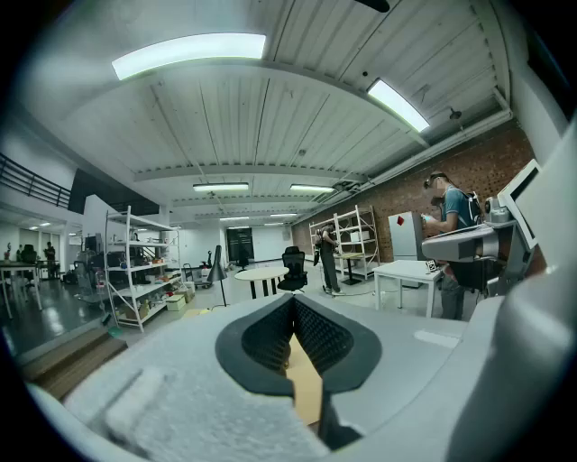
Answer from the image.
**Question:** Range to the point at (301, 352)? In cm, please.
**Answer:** ~44.6 centimeters

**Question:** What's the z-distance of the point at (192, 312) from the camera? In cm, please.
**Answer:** ~78.0 centimeters

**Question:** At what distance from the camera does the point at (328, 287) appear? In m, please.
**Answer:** ~2.576 meters

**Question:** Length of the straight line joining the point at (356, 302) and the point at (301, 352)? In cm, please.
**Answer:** ~203.5 centimeters

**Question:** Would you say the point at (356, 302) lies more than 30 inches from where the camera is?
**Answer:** Yes

